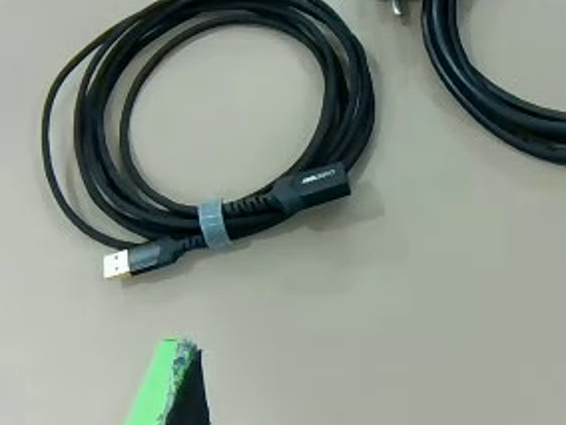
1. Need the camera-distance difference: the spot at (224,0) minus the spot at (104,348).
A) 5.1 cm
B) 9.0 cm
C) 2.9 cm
A
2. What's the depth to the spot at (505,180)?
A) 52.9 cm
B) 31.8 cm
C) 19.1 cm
B
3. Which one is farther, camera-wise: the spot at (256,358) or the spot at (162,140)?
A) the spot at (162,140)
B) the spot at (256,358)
A
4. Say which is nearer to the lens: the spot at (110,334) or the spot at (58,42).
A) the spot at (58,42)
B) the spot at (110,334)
B
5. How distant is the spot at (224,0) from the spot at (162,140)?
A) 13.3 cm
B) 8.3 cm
B
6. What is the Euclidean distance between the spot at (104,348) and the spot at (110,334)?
0.7 cm
